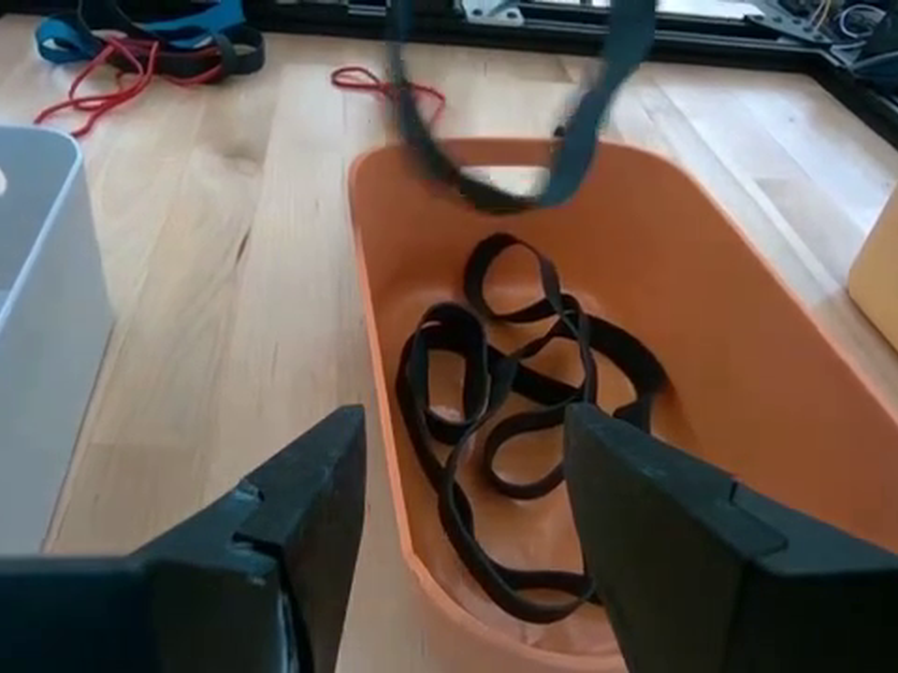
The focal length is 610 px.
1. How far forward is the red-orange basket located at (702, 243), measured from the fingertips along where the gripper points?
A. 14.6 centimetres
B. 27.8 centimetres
A
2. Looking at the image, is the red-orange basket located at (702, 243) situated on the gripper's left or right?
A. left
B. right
B
